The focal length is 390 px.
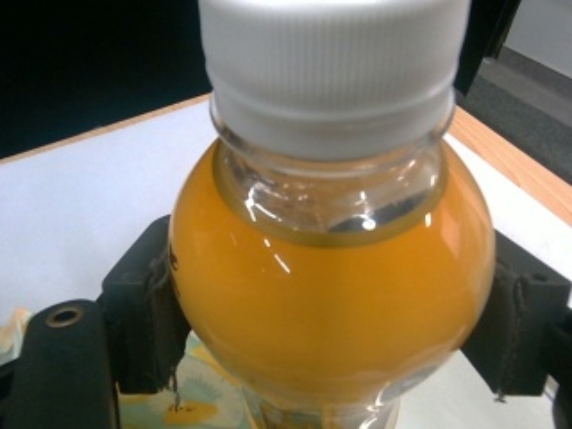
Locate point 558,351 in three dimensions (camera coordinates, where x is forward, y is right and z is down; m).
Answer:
(0.069, 0.048, 0.024)

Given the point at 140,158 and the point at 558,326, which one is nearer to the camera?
the point at 558,326

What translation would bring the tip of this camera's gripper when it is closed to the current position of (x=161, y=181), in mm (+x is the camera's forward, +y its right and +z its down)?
(242, -121, -37)

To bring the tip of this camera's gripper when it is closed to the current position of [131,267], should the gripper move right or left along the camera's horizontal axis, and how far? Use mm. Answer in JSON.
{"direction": "left", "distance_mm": 37}

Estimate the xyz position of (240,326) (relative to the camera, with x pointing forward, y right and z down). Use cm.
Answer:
(6.4, -0.7, 1.8)

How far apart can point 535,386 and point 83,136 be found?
1.438 ft

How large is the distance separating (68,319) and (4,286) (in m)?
0.29

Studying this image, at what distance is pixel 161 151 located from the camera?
15.06 inches

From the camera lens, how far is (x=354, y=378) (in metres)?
0.06

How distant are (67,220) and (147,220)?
7.1 centimetres

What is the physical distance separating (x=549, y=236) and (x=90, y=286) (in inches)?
13.87

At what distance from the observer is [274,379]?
0.07 m

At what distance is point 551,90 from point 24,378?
184.1cm

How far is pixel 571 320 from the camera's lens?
2.77 inches

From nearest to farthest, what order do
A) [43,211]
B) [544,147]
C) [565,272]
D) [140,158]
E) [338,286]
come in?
1. [338,286]
2. [565,272]
3. [43,211]
4. [140,158]
5. [544,147]

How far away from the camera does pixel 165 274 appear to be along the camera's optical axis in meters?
0.08

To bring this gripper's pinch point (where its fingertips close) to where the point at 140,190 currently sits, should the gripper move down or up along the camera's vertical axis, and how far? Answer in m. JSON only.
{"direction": "up", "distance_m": 0.028}

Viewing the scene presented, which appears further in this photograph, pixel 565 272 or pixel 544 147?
pixel 544 147

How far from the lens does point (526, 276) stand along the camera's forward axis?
72 mm

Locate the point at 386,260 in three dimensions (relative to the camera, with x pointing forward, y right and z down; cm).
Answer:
(5.9, 1.5, 0.7)

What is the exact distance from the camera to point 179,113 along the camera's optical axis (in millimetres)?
421

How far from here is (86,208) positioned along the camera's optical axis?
337 mm

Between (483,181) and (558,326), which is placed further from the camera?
(483,181)

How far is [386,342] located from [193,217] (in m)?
0.04

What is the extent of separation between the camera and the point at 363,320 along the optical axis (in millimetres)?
60

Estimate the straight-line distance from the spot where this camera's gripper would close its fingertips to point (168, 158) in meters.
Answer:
0.30

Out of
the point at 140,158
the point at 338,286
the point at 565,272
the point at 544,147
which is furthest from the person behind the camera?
the point at 544,147
